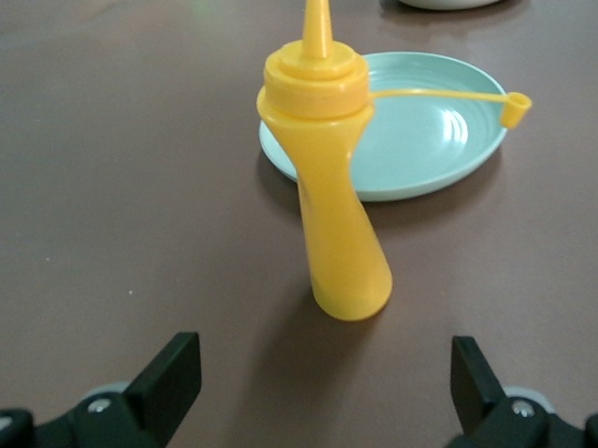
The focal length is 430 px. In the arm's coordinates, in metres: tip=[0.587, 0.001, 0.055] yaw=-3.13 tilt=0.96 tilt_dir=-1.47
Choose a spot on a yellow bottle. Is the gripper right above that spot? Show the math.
Yellow bottle: pixel (327, 186)
Going straight down, the gripper lands at: (351, 405)
Error right in the picture ≈ 0.005 m (as if seen from straight overhead; perspective puts the point's pixel left of the landing spot)
Error up in the picture ≈ 0.042 m
Picture right, in the arm's axes = (cos(yaw), sin(yaw)) = (cos(-3.13), sin(-3.13)) = (-1.000, -0.012)
Picture up, in the arm's axes = (-sin(yaw), cos(yaw)) = (0.012, -1.000)
Move = error right * picture right + error up * picture up = 0.005 * (-1.000, -0.012) + 0.042 * (0.012, -1.000) = (-0.004, -0.042) m
Goal = tip + move = (0.587, 0.001) + (-0.004, -0.042) = (0.583, -0.041) m
Length of the move = sqrt((-0.004)^2 + (-0.042)^2) = 0.042 m
Lined up (within 0.02 m)? 0.042 >= 0.02, so no
